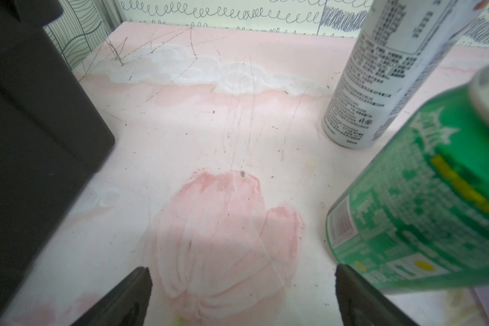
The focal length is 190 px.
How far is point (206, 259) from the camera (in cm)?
14.0
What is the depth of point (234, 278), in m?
0.133
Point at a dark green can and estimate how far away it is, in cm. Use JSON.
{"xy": [424, 221], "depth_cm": 7.0}
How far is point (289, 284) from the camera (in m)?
0.131
